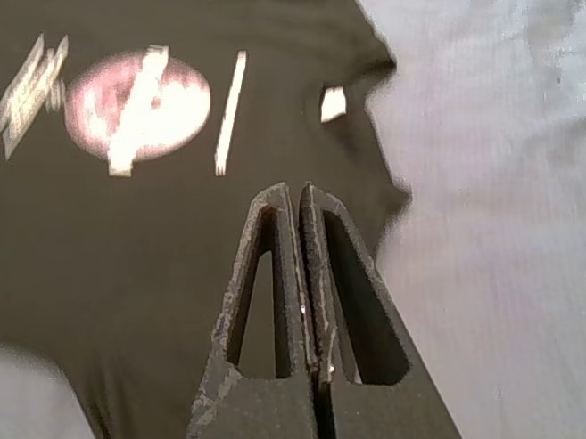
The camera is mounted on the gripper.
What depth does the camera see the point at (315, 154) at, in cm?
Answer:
48.3 centimetres
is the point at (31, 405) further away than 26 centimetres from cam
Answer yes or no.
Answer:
yes
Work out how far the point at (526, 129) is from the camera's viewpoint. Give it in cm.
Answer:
51.3 centimetres
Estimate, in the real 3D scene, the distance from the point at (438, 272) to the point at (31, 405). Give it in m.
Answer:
0.285 metres
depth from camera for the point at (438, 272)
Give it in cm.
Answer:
41.8 centimetres
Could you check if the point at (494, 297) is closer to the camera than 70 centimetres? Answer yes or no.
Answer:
yes
